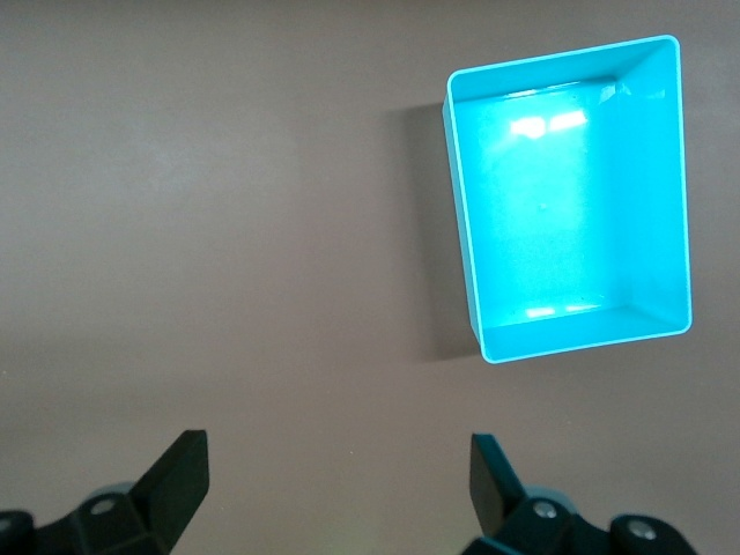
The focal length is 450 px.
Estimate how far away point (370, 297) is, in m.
0.607
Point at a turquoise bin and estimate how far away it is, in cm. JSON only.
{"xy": [570, 198], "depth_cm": 58.8}
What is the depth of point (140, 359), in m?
0.619
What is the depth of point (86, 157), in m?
0.577
